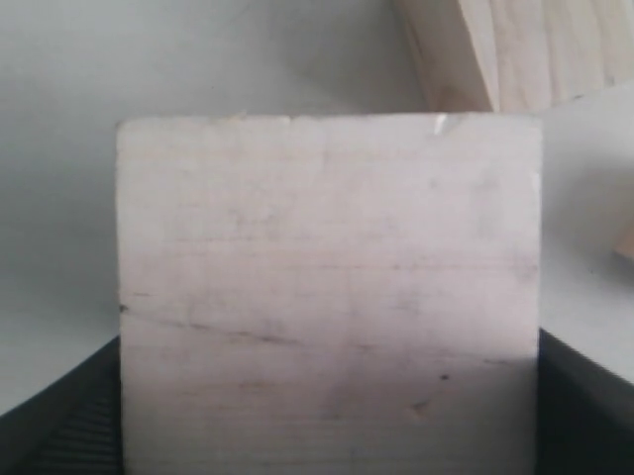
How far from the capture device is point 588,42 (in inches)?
4.80

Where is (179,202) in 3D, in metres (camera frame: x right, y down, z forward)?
(-0.025, -0.003, 0.090)

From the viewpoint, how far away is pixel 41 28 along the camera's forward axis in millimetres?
181

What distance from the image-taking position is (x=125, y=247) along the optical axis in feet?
0.297

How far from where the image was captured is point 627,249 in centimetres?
17.9

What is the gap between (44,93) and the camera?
0.183 metres

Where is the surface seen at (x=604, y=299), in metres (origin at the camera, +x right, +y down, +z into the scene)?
(0.110, 0.031, 0.187)

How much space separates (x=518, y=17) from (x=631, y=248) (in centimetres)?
10.4

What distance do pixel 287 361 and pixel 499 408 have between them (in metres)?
0.041

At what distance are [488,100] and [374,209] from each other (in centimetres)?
5.5

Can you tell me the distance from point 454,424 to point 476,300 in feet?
0.078

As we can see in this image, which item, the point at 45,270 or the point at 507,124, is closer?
the point at 507,124

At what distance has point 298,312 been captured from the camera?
3.59 inches

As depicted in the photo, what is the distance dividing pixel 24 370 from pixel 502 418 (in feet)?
0.589

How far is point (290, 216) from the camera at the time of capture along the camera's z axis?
0.090 metres

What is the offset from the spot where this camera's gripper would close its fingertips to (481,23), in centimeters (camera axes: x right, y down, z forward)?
(4.0, -8.2, 0.2)

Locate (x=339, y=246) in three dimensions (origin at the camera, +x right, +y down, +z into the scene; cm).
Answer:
(0.4, 0.5, 9.1)

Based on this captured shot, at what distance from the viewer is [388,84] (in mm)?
181

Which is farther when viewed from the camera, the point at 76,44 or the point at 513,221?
the point at 76,44

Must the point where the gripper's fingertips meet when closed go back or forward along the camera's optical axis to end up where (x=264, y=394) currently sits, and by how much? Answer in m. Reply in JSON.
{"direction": "back", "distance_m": 0.028}

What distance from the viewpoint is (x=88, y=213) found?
0.186 meters

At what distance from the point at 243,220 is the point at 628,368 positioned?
176mm

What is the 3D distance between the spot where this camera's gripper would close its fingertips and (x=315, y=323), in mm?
32

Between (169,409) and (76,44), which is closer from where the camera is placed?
(169,409)

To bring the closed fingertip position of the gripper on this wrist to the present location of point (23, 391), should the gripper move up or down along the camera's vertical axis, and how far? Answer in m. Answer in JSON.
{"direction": "down", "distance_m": 0.034}
